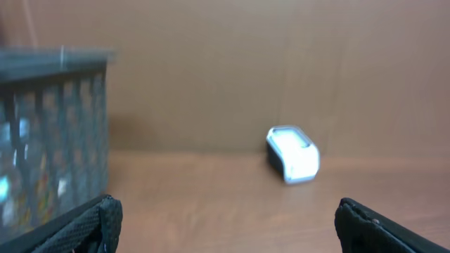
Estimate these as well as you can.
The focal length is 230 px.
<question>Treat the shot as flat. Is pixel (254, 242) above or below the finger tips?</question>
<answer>Below</answer>
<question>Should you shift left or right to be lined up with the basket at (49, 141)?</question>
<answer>Left</answer>
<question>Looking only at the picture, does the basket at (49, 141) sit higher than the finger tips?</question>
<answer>Yes</answer>
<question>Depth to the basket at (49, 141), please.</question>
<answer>About 10.1in</answer>
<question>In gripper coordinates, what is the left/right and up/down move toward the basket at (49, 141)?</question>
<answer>Left: 7.8in / down: 2.2in</answer>
